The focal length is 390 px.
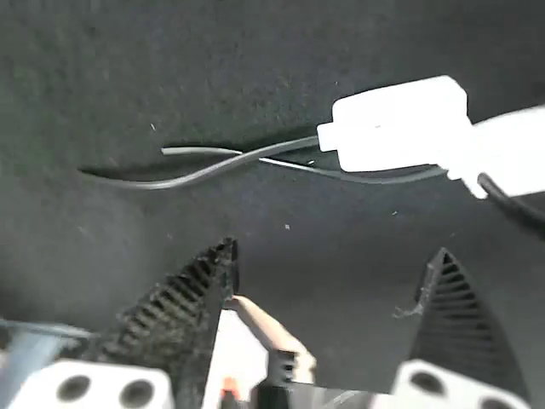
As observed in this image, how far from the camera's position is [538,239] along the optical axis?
0.647ft

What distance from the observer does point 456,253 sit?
206 mm

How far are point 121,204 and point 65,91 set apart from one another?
0.208 ft

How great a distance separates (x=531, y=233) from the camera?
0.195m

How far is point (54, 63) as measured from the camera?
168mm

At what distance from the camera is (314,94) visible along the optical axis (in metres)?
0.164

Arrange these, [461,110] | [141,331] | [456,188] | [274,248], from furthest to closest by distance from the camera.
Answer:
[274,248] → [456,188] → [461,110] → [141,331]

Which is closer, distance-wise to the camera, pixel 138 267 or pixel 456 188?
pixel 456 188

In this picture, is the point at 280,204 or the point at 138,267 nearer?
the point at 280,204

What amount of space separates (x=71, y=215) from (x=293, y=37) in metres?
0.155

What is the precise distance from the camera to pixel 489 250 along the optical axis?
8.03 inches

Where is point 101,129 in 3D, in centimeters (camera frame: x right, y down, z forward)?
(-7.9, -3.3, 18.5)

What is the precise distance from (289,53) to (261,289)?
5.57 inches

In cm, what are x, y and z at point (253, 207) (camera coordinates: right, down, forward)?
(-0.8, 0.4, 20.3)

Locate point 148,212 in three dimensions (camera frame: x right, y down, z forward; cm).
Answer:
(-6.5, 0.7, 21.1)

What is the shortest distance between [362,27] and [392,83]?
0.085 ft

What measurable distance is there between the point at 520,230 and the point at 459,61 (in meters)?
0.097

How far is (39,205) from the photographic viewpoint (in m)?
0.216

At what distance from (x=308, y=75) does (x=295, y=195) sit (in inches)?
2.42

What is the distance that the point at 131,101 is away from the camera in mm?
175

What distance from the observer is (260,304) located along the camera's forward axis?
0.809 ft

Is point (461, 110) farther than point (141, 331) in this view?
Yes

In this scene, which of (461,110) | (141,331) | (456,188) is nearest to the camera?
(141,331)
